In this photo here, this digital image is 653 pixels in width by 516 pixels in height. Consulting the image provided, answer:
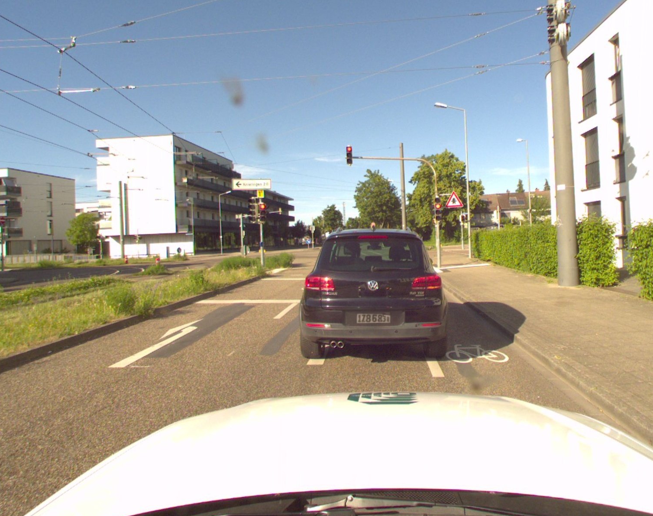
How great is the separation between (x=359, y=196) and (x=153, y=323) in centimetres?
6210

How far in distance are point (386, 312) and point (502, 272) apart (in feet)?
36.6

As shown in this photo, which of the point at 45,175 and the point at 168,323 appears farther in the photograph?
the point at 45,175

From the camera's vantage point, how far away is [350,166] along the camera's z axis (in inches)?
766

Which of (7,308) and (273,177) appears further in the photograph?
(273,177)

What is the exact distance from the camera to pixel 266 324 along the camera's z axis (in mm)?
7698

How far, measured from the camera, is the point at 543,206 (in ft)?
189

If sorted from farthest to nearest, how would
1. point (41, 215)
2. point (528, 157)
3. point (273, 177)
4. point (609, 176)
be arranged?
point (41, 215)
point (528, 157)
point (273, 177)
point (609, 176)

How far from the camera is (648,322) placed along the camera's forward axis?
19.0 feet

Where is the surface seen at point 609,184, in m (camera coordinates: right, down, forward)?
(10.51, -2.68, 14.25)

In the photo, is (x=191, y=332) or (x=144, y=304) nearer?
(x=191, y=332)

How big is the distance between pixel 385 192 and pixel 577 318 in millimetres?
62947

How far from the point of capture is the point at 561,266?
1011 centimetres

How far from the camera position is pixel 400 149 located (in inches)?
1981

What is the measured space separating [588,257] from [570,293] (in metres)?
1.70

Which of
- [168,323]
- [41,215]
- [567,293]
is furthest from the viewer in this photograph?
[41,215]

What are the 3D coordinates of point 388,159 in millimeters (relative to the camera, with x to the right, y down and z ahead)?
(2986, -4593, 19297)

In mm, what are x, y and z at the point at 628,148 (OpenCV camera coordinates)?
(10311, -3680, 12962)

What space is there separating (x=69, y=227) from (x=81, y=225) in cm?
1485

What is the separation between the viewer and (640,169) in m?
12.4

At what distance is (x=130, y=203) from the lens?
6034 centimetres

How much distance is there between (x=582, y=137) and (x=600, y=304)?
12.0 m

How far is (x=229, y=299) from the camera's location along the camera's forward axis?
435 inches
